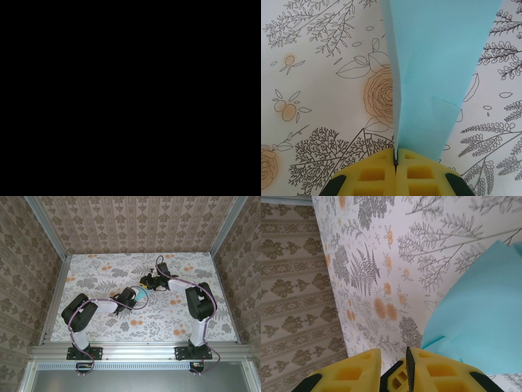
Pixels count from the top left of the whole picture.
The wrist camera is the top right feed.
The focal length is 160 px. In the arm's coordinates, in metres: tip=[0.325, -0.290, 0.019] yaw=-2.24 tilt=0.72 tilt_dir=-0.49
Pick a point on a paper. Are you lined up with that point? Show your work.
Paper: at (432, 61)
Going straight down, the gripper lands at: (396, 155)
Error right in the picture ≈ 0.025 m
Error up in the picture ≈ 0.058 m
Picture right, in the arm's axes = (cos(yaw), sin(yaw)) = (cos(-2.24), sin(-2.24)) = (-0.620, -0.784)
Picture up, in the arm's axes = (-sin(yaw), cos(yaw)) = (0.784, -0.620)
Move = error right × picture right + error up × picture up = 0.025 × (-0.620, -0.784) + 0.058 × (0.784, -0.620) = (0.030, -0.056) m
Goal = tip + move = (0.325, -0.290) + (0.030, -0.056) = (0.355, -0.346) m
Length of the move = √(0.030² + (-0.056)²) = 0.064 m
Lined up (within 0.02 m)? 0.064 ≥ 0.02, so no
